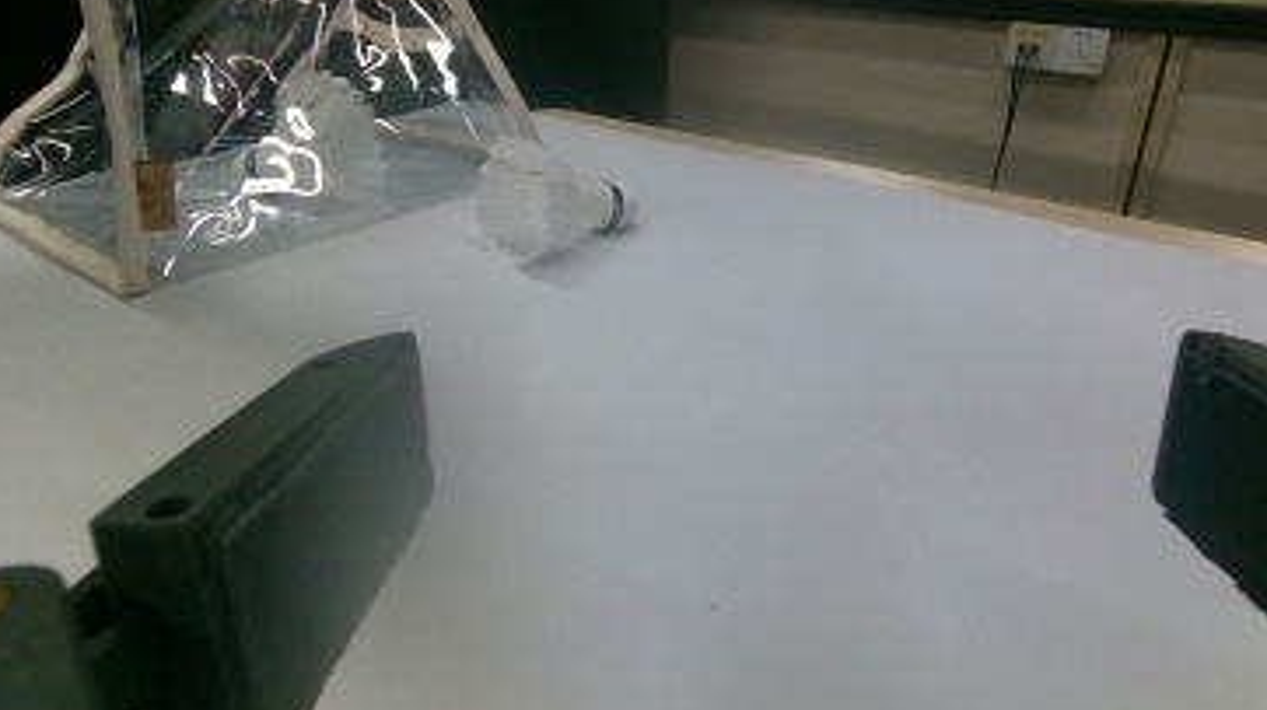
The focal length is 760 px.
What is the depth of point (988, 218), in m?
0.433
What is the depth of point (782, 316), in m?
0.321
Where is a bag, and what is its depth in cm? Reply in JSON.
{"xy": [194, 99], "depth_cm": 34.8}
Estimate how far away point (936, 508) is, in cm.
21.7
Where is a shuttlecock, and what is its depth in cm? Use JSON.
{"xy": [547, 204], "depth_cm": 35.3}
